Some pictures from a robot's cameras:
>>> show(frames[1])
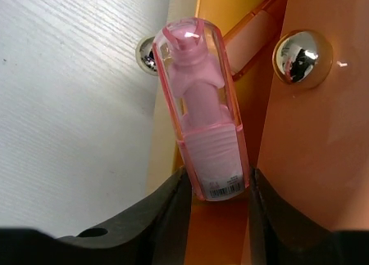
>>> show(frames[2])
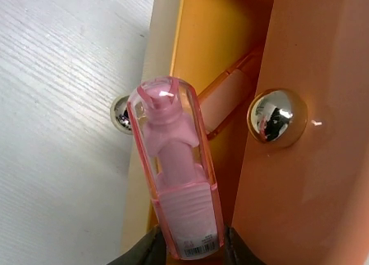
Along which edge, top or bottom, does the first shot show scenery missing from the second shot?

bottom

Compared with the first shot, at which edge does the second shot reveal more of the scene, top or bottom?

top

